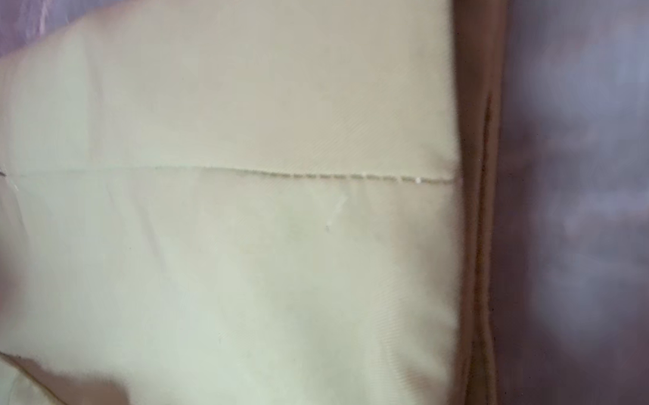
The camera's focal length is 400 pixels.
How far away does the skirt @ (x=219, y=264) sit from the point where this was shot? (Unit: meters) roughly 0.117m
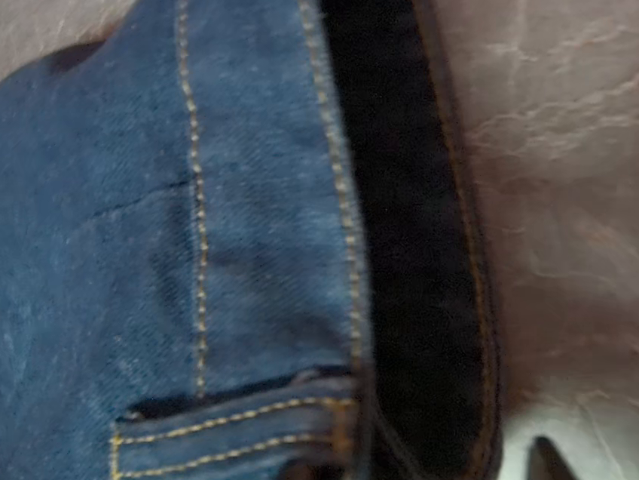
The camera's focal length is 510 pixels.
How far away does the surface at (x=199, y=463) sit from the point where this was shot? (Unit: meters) roughly 0.111m
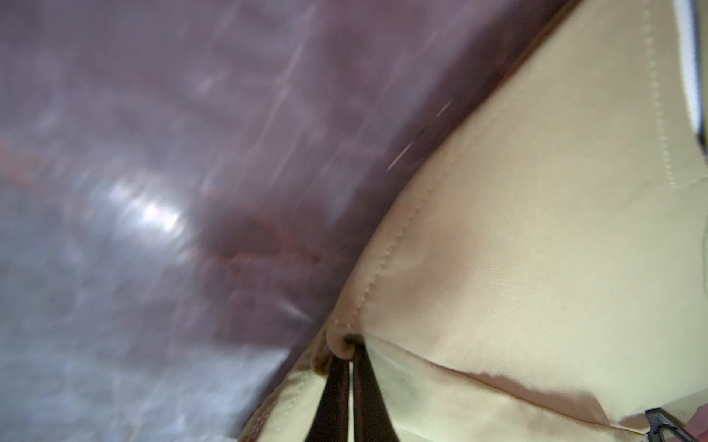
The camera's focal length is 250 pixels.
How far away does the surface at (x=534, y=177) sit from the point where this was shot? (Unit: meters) roughly 0.079m
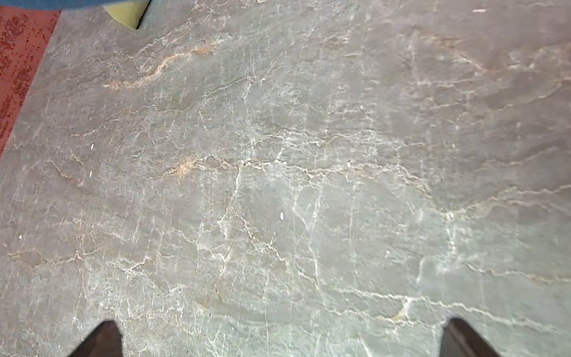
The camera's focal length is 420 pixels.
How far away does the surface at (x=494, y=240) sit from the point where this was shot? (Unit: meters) roughly 0.199m
